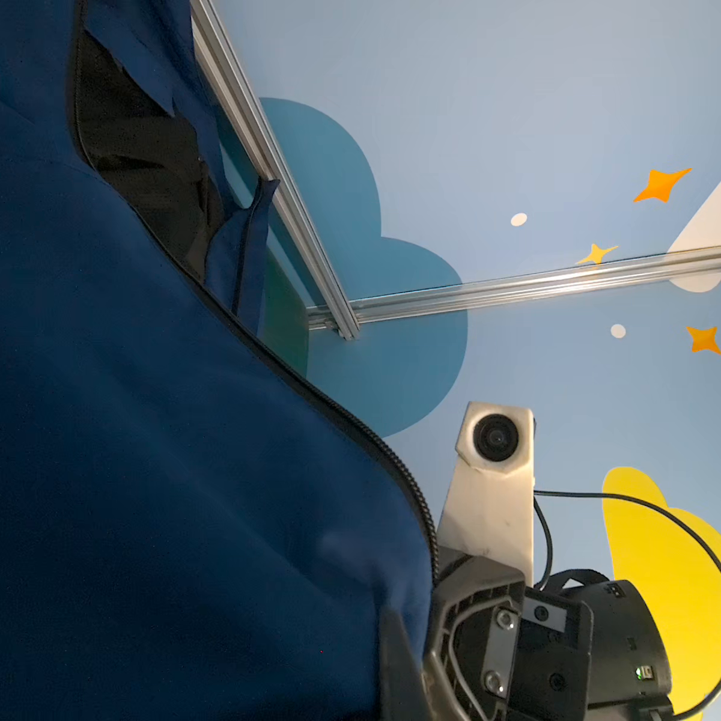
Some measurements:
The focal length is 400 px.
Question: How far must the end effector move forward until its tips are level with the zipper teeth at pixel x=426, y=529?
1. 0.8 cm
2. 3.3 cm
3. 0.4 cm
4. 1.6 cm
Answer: 2.

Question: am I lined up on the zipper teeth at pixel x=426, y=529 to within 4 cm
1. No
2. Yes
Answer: 2.

